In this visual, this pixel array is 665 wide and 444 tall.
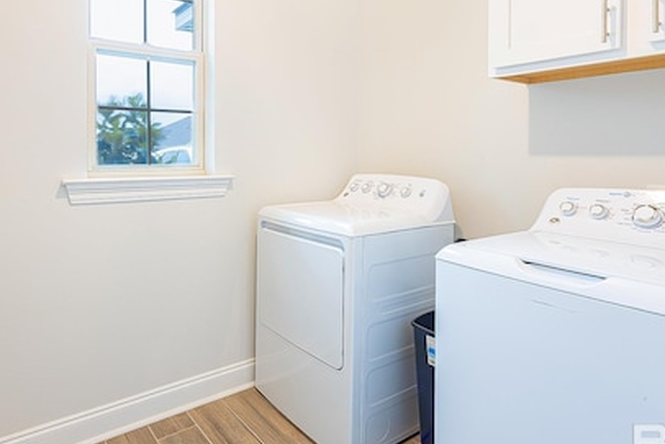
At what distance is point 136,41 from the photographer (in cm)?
175

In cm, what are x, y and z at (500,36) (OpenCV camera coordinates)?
(59, -67, 159)

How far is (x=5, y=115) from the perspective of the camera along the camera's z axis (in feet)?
4.47

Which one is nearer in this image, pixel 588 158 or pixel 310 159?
pixel 588 158

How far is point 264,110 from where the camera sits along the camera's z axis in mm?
2128

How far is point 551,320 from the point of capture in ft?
3.56

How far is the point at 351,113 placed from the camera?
8.38 ft

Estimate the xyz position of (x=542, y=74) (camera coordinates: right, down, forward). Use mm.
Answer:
(758, -554, 1676)

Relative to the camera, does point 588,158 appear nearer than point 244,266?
Yes

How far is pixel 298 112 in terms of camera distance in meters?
2.28

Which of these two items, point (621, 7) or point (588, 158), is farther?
point (588, 158)

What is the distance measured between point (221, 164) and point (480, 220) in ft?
4.03

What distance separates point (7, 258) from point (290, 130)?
55.6 inches

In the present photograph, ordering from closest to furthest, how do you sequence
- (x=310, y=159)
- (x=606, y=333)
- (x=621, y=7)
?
(x=606, y=333), (x=621, y=7), (x=310, y=159)

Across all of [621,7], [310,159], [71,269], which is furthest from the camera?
[310,159]

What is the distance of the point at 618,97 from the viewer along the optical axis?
1.67 metres

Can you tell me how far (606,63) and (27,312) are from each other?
2.17 meters

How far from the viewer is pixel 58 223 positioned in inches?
60.3

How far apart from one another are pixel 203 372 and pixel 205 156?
1.04 metres

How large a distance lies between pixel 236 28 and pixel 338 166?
3.16 feet

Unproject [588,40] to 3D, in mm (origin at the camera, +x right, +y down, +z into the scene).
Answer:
(768, -565, 1400)

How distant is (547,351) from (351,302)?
0.69 metres

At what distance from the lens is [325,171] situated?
8.06ft
